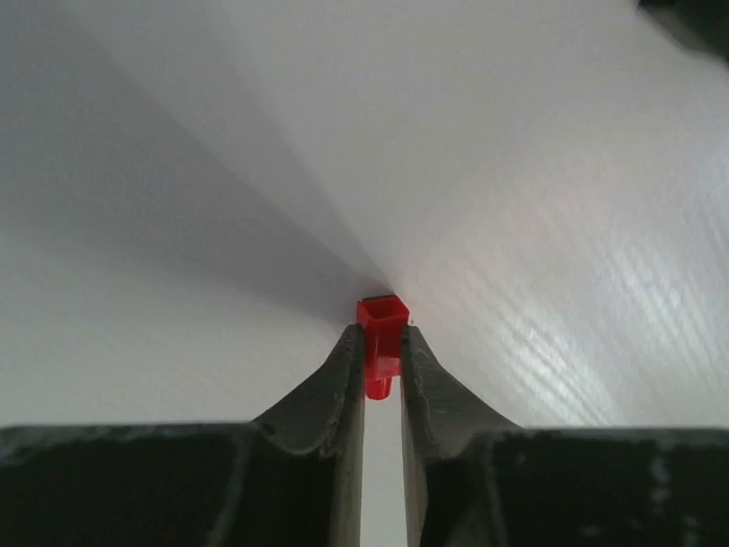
Query: How far away from the viewer does the spot at pixel (x=515, y=252) sit? Tell me briefly.
Result: Somewhere near 0.148m.
Query: How far away from the viewer does the spot at pixel (x=633, y=146) sit? Tell me briefly.
Result: Somewhere near 0.135m.
Query: How far away from the viewer does the spot at pixel (x=160, y=361) sit? Tell me briefly.
Result: Somewhere near 0.149m.
Query: How far away from the viewer does the spot at pixel (x=42, y=248) sit? Tell me briefly.
Result: Somewhere near 0.126m.
